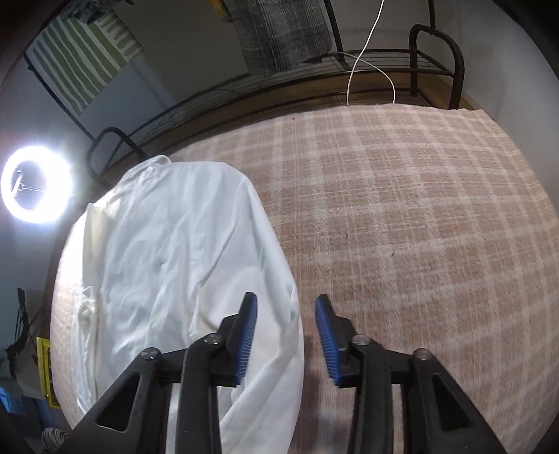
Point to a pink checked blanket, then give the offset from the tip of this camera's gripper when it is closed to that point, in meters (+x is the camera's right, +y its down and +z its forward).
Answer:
(402, 227), offset (0.099, -0.048, 0.027)

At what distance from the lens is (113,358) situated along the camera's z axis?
0.173m

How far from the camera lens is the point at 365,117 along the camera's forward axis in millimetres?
226

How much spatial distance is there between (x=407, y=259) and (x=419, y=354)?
100 mm

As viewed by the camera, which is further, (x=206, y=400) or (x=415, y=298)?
(x=415, y=298)

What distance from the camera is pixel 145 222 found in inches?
9.52

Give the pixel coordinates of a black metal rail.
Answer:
[437,42]

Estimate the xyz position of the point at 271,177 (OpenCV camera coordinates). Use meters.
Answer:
(-0.009, -0.067, 0.218)

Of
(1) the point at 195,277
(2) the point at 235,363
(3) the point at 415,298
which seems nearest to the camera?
(2) the point at 235,363

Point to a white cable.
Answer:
[365, 46]

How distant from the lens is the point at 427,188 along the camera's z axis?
163 millimetres

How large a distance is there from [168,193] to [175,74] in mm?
1213

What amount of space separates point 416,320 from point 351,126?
22.0 cm

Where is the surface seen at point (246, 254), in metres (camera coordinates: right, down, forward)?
(-0.028, 0.011, 0.175)

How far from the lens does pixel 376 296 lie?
142 mm

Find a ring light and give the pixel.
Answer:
(35,183)

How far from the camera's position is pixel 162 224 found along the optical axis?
0.736 feet

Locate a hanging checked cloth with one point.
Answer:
(283, 31)

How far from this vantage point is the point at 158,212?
0.238 metres

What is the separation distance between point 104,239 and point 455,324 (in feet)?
1.529

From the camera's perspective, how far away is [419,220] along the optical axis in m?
0.154

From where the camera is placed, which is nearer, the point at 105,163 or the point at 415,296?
the point at 415,296
